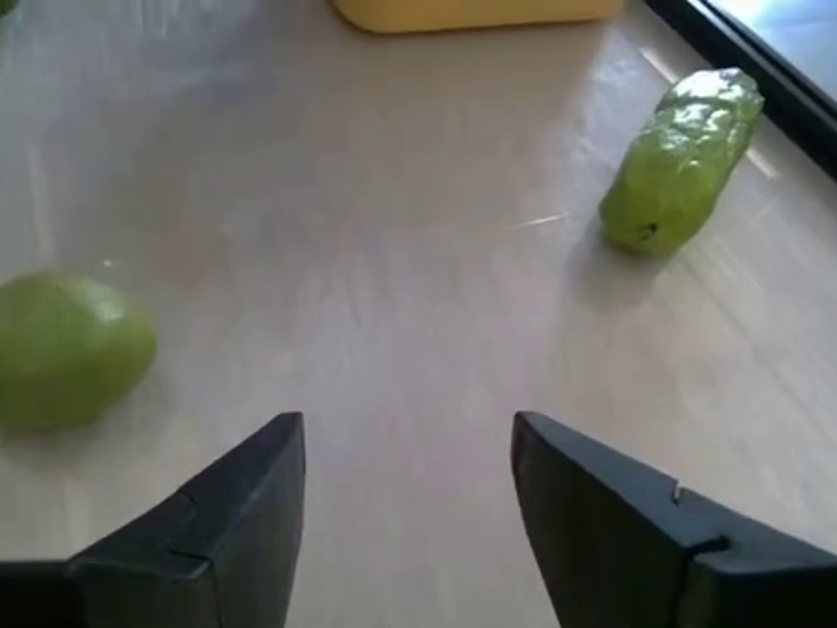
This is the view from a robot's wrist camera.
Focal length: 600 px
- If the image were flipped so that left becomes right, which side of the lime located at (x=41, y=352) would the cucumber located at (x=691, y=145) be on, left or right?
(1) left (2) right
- (1)
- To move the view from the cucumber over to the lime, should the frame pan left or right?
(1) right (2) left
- (2)
